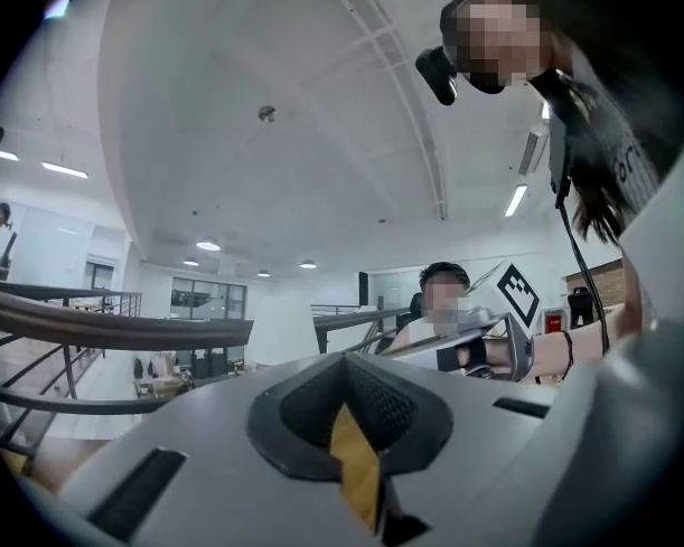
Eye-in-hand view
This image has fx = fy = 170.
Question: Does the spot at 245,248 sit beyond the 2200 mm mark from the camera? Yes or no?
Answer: Yes.

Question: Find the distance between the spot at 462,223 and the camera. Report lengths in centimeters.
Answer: Roughly 386.3 cm.

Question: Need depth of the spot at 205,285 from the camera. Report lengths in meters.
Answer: Roughly 5.153 m.

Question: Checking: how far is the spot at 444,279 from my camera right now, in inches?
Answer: Roughly 23.2 in.

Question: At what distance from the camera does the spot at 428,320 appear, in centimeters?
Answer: Roughly 65.1 cm.

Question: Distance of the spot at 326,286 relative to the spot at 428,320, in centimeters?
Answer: Roughly 523.8 cm.

